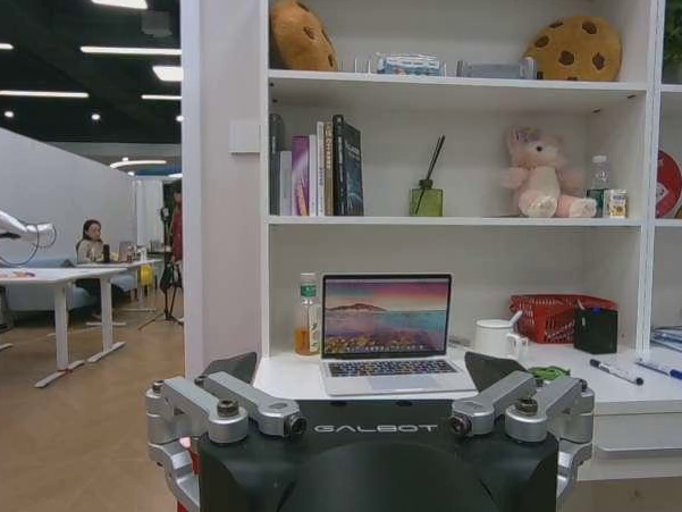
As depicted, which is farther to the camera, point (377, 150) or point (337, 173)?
point (377, 150)

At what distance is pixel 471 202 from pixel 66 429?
2388 mm

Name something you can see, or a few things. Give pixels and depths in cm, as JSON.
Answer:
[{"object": "green-capped bottle", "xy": [306, 315], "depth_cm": 109.0}]

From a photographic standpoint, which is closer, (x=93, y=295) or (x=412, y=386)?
(x=412, y=386)

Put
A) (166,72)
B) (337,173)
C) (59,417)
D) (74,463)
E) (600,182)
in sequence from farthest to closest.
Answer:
1. (166,72)
2. (59,417)
3. (74,463)
4. (600,182)
5. (337,173)

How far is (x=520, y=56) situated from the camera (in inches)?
51.93

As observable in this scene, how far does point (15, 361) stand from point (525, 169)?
4.040 metres

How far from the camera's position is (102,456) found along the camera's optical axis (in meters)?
2.077

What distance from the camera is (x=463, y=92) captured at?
1150 millimetres

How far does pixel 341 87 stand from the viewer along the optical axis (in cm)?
111.3

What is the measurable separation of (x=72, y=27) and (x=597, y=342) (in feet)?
22.374

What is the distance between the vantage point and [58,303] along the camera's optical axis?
3161 mm

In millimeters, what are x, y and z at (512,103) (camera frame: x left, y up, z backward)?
(-475, 421, -1237)

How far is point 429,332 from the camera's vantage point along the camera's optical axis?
3.408ft

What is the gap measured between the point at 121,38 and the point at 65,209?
2324mm

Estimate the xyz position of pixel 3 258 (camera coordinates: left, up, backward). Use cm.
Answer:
(303.7, -2.0, -397.3)

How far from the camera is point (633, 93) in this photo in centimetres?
115.6

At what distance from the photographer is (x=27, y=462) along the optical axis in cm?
202.9
